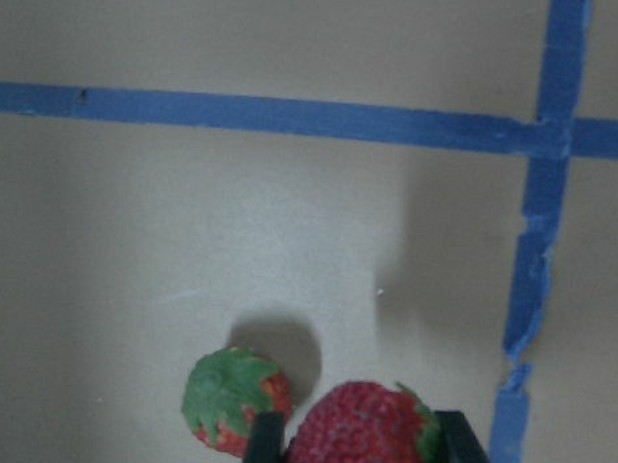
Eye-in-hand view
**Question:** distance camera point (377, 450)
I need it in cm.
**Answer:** Roughly 13.5 centimeters.

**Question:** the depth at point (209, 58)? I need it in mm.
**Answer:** Roughly 178 millimeters.

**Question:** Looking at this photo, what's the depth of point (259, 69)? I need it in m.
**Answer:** Roughly 0.174 meters.

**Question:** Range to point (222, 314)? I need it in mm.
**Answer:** Roughly 199 millimeters.

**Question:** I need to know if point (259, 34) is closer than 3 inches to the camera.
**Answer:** No.

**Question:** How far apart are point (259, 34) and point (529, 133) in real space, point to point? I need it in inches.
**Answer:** Roughly 3.0 inches.

